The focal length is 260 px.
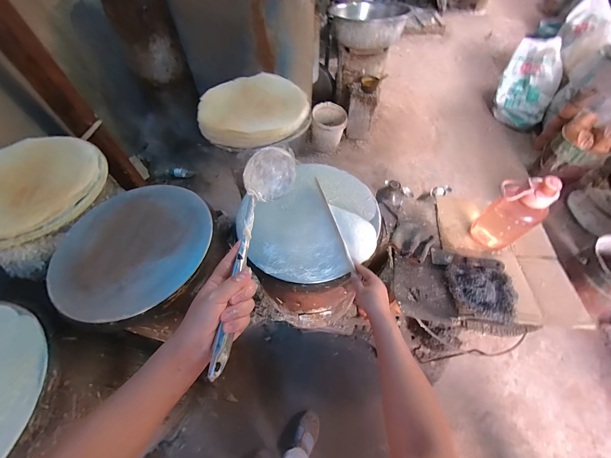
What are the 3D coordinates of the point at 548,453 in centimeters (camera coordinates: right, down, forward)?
(101.3, 93.5, 107.6)

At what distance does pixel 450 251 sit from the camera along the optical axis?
2.467 feet

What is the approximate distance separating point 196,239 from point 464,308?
2.198ft

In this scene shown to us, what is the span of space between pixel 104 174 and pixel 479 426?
173.7 centimetres

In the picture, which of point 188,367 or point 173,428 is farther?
point 173,428

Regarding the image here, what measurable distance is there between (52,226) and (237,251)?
688 mm

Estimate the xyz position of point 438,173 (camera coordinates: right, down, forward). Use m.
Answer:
(1.016, -0.426, 1.972)

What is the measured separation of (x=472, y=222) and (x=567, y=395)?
1.126m

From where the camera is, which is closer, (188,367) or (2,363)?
(188,367)

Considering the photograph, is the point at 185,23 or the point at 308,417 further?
the point at 185,23

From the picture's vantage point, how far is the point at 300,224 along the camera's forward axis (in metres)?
0.661

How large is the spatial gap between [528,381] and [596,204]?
1.404 meters

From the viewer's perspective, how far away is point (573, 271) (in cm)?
135.3

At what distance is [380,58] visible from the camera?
6.132 feet

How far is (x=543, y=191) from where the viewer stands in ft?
1.959

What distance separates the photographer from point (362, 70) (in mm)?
1890

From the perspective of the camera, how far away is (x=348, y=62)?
74.75 inches

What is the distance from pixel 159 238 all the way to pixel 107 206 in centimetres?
21.4

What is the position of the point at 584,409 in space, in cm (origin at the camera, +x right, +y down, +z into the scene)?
(125.9, 81.6, 116.7)

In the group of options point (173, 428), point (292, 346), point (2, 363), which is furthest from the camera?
point (292, 346)

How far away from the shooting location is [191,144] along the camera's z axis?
2.072 m

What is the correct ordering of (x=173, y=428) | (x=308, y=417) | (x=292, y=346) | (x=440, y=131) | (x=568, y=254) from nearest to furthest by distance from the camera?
1. (x=173, y=428)
2. (x=308, y=417)
3. (x=292, y=346)
4. (x=568, y=254)
5. (x=440, y=131)

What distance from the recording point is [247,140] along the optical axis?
2.610ft
